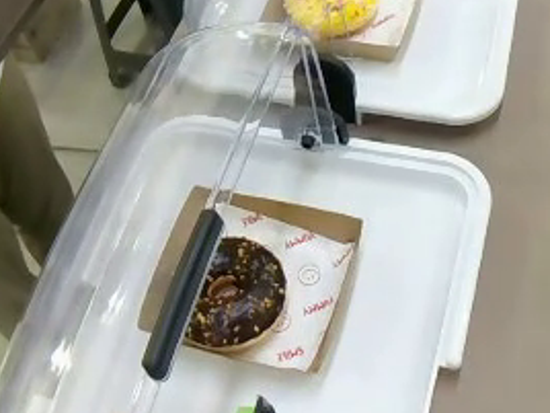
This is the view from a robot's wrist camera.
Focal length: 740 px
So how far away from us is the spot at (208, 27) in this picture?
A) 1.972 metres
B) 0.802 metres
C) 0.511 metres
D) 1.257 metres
C
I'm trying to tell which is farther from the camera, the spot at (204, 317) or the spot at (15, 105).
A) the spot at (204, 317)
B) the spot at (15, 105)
B
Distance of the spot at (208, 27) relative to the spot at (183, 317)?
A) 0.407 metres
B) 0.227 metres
B
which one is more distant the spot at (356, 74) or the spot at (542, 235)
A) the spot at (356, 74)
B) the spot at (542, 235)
A
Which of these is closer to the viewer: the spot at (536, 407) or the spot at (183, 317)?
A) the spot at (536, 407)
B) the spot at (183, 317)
B
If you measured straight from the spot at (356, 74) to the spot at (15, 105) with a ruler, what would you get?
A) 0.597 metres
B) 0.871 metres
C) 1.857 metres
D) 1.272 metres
A
